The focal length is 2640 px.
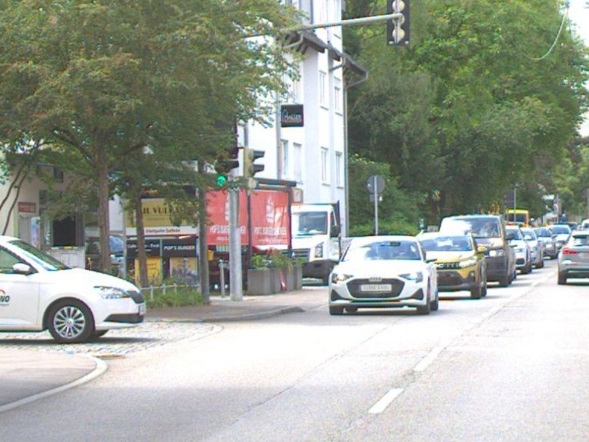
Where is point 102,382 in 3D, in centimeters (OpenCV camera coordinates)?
(-198, 165, 2715)

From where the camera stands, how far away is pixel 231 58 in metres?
43.8

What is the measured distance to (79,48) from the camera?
44901mm

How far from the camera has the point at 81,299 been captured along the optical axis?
3499 centimetres

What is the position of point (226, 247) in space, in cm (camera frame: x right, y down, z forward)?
(-153, 60, 5921)

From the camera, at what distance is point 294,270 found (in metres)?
62.1

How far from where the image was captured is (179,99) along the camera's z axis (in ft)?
146

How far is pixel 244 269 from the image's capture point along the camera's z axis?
198 feet

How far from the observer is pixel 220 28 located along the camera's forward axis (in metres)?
43.9

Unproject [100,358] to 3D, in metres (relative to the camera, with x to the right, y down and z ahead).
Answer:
(-2.27, 1.60, 31.03)

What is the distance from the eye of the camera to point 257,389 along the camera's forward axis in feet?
84.3

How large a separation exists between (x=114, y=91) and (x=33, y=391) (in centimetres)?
1850

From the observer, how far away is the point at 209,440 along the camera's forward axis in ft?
65.4

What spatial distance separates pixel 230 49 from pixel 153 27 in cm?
158

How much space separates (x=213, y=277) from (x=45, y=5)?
981 cm
